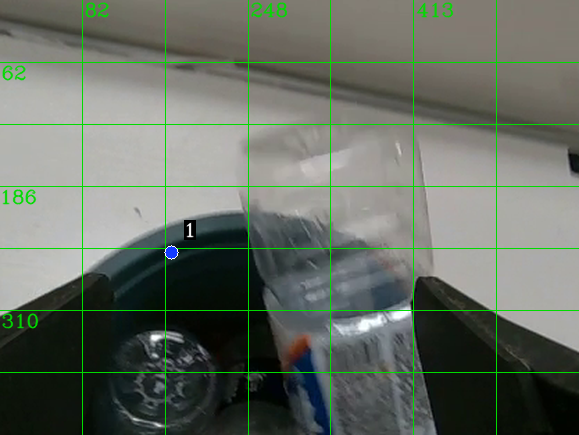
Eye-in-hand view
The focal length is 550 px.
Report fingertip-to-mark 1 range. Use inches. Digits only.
4.6
